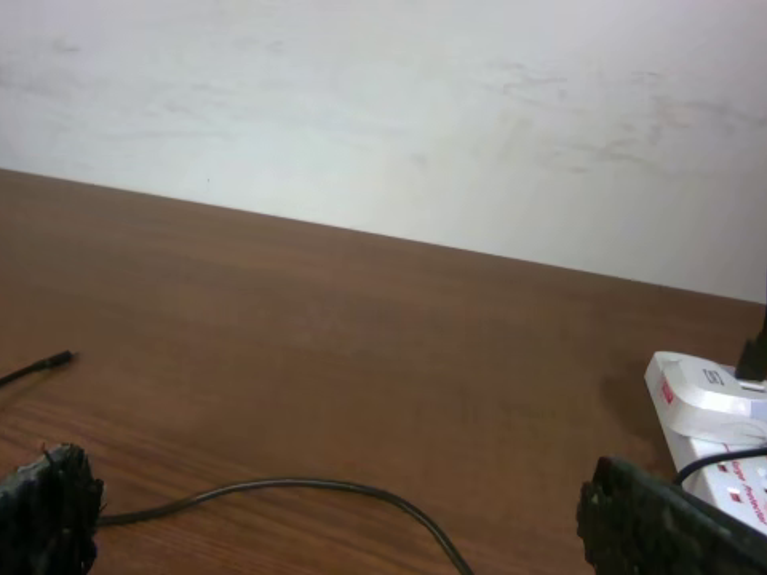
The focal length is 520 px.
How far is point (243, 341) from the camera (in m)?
0.424
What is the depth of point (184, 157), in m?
0.659
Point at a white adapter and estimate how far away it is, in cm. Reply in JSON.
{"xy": [724, 409], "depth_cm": 31.3}
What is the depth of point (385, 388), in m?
0.385
